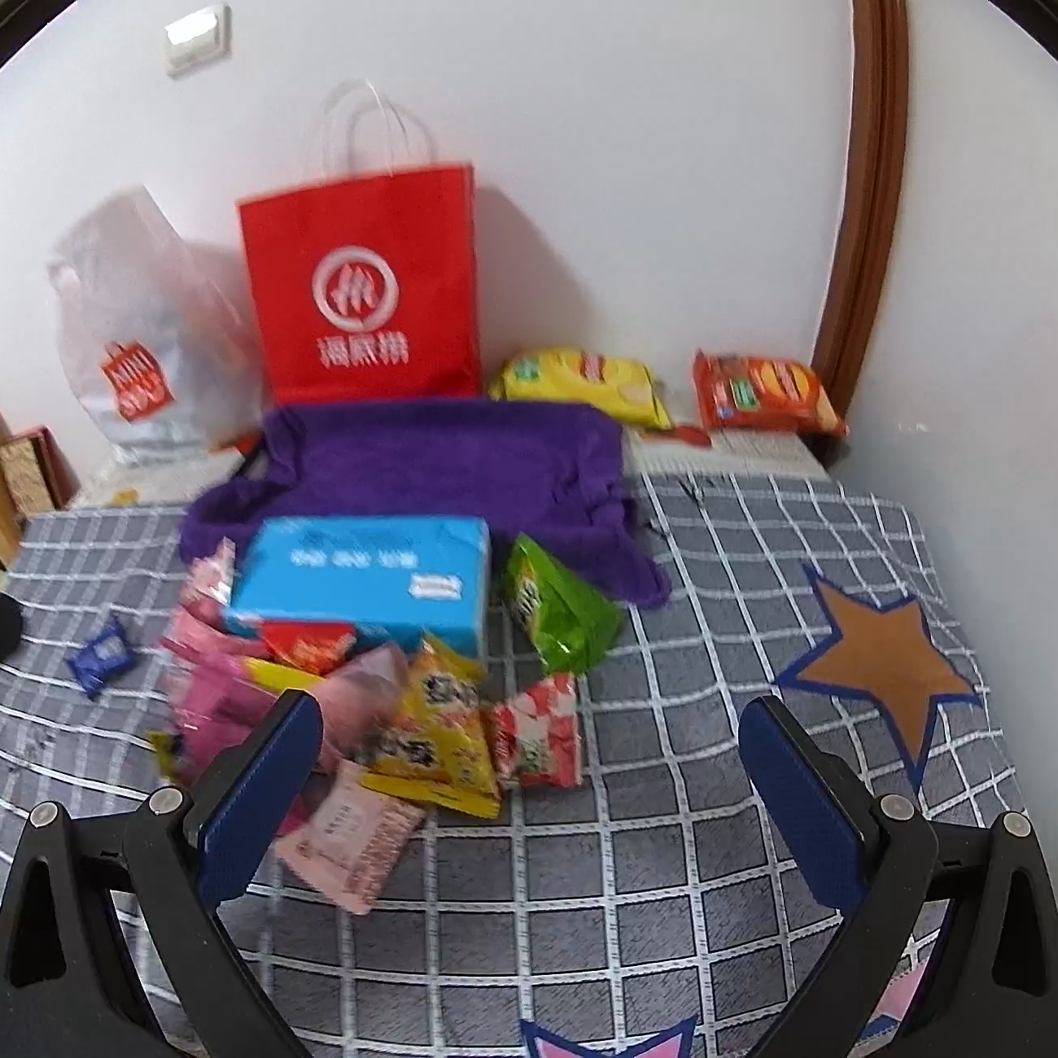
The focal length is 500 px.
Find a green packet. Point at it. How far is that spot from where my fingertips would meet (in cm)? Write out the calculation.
Where the fingertips would meet: at (534, 692), depth ≈ 12.9 cm
Green packet: at (561, 611), depth ≈ 28.1 cm
Ahead = object depth − fingertip depth = 28.1 − 12.9 = 15.2 cm
Right of the fingertips ≈ 1.6 cm
Down from the fingertips ≈ -0.4 cm
Straight-line distance = √(ahead² + right² + down²) = √(15.2² + 1.6² + (-0.4)²) = 15.3 cm
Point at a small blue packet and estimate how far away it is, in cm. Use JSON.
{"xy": [104, 652], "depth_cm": 26.5}
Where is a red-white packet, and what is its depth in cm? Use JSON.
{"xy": [536, 733], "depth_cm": 23.6}
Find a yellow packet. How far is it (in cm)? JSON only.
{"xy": [430, 725], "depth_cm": 21.8}
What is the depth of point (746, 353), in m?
0.58
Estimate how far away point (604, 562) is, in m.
0.34
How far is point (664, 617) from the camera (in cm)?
32.5
